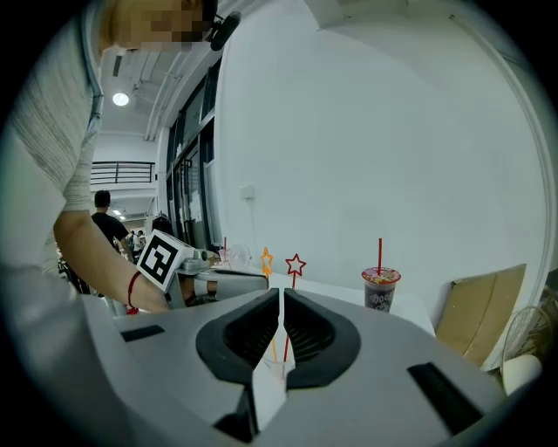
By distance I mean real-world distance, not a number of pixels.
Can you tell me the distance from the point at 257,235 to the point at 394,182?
2.585 ft

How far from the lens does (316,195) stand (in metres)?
0.607

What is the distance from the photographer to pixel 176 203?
272.4 centimetres

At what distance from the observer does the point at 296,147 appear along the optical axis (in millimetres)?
630

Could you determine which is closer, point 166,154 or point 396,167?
point 396,167

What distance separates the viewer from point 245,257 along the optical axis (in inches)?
26.43

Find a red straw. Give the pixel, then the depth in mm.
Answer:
[380,254], 264 mm

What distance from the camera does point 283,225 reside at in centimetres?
73.3

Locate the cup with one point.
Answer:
(274, 367)

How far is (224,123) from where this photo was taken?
96.2cm

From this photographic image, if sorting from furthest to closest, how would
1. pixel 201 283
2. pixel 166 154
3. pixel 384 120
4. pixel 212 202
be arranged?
pixel 166 154 > pixel 212 202 > pixel 384 120 > pixel 201 283

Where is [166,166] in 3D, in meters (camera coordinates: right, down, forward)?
(-3.557, -1.760, 3.153)

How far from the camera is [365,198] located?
49.0 cm

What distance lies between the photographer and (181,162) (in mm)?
2316

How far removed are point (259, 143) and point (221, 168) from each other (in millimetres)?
451

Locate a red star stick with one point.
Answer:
[296,264]

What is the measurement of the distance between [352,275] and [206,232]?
194.7 centimetres

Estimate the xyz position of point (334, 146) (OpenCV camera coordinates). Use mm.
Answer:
(245, -350, 529)

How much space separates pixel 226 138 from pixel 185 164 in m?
1.980

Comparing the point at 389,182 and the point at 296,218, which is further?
the point at 296,218
